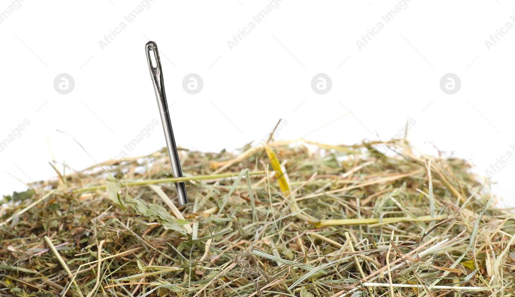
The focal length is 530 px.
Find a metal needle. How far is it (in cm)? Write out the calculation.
Position in the image: (166, 118)
Opposite edges: (149, 41), (183, 203)
Size in the image = √((183 - 149)² + (203 - 41)²) = 166 px
Actual size ≈ 4.8 cm
Distance from the camera = focal length × actual size / size in the image = 530 × 4.8 / 166 = 15.3 cm
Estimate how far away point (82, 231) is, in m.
0.197
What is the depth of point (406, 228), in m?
0.195
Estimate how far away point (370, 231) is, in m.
0.194
